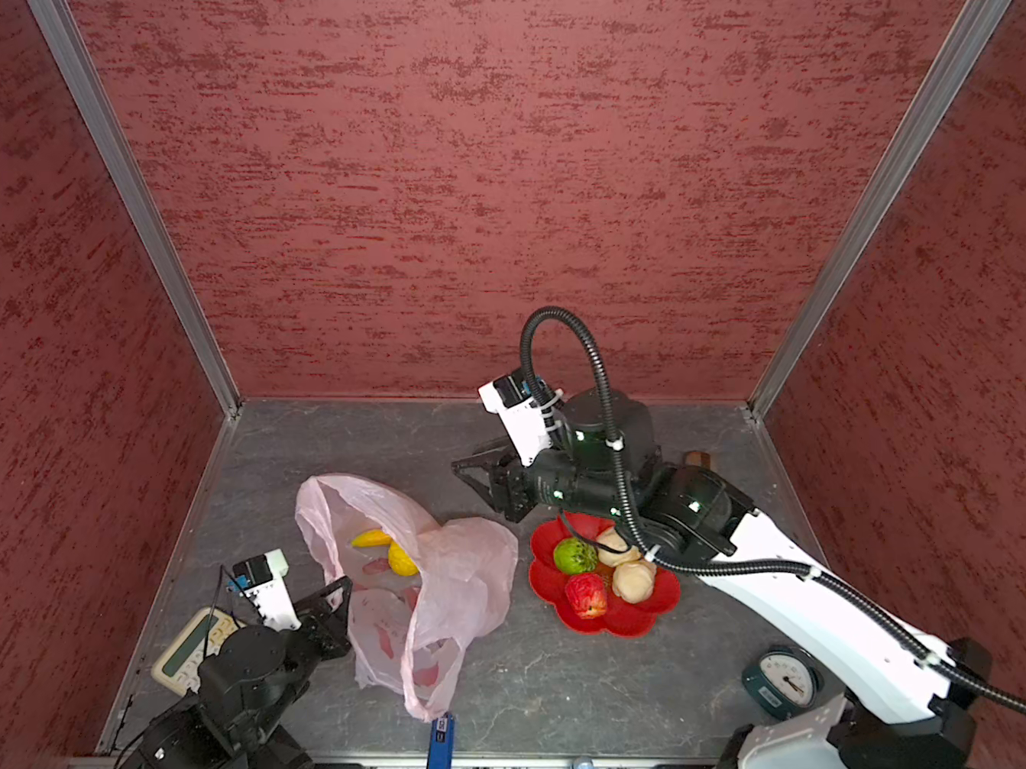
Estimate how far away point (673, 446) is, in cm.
117.6
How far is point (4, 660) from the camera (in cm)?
66.7
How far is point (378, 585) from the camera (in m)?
0.963
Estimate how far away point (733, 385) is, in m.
1.244
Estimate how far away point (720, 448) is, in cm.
117.1
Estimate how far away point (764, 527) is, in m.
0.458
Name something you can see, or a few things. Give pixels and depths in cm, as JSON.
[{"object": "round teal gauge", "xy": [778, 687], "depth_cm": 80.2}]
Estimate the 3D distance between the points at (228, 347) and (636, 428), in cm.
98.9
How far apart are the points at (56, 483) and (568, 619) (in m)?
0.767
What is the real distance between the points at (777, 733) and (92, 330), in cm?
104.5
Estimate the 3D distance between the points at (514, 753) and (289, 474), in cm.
65.9
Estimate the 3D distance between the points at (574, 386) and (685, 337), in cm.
25.1
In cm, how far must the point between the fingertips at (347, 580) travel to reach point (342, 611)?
4.7
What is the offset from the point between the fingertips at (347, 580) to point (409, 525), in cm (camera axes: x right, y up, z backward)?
7.4, 6.4, -5.0
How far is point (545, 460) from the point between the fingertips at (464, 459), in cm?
11.9
